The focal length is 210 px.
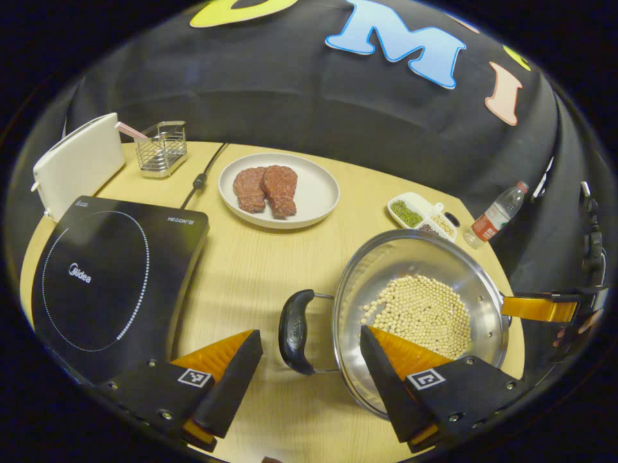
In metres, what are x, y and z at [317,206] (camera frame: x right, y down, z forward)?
(0.016, -0.051, 0.366)

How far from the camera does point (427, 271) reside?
10.99 inches

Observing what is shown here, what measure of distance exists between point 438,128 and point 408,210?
355 millimetres

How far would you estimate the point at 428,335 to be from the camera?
21.4 centimetres

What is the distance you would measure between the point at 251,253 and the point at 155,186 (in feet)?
0.90

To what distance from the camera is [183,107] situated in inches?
15.46

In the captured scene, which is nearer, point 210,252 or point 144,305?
point 144,305

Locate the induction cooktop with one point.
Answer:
(107,283)

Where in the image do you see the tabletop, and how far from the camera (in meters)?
(262, 264), 0.264 meters

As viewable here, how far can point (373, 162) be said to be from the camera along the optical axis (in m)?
0.58

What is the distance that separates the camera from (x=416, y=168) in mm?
592

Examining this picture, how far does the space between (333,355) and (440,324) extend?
0.560ft

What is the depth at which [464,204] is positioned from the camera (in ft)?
2.33

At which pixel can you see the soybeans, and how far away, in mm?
[420, 314], 239 mm

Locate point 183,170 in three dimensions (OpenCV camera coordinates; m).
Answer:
(-0.274, -0.152, 0.373)

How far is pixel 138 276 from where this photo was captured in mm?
158

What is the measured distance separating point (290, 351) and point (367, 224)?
1.014 feet

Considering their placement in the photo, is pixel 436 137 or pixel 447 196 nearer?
pixel 436 137

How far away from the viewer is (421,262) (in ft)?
0.91

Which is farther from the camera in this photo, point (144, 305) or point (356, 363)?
point (356, 363)
